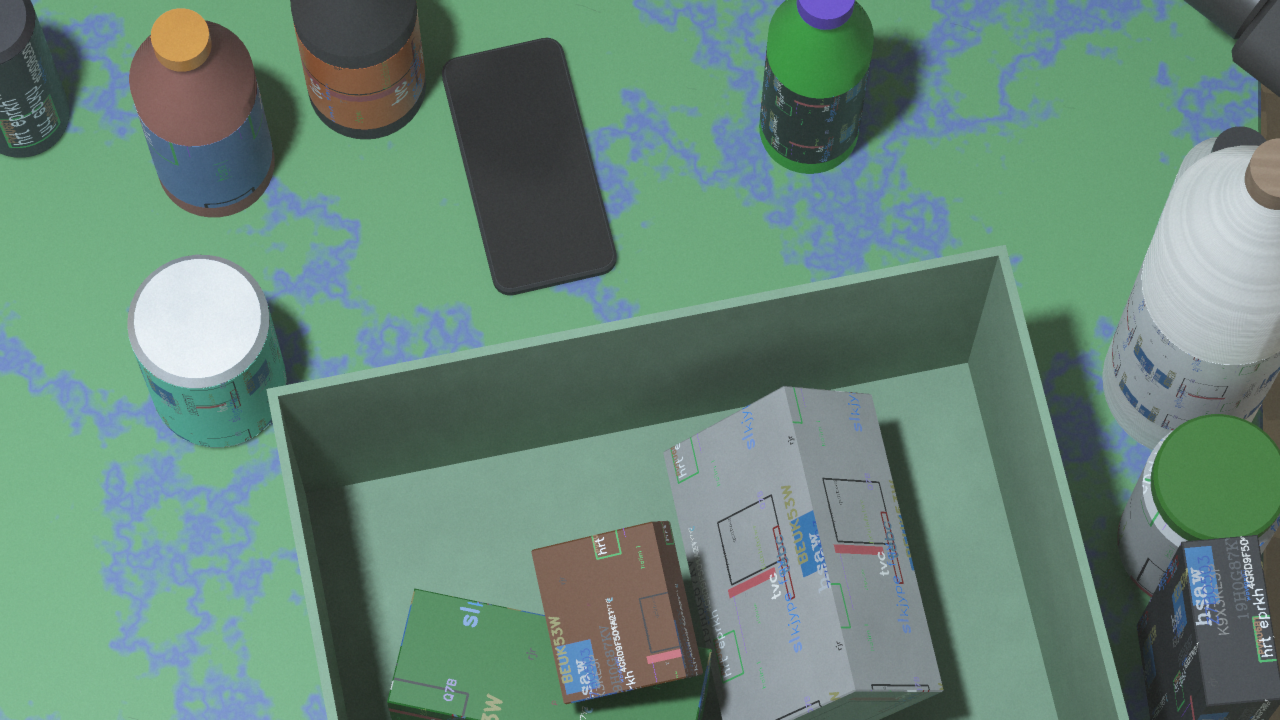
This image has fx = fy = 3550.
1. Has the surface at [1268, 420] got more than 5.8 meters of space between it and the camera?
No
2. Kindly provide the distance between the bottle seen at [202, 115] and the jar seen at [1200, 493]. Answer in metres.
0.6
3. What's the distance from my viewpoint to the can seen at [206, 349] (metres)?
1.8
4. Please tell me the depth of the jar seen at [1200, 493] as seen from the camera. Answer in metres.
1.8
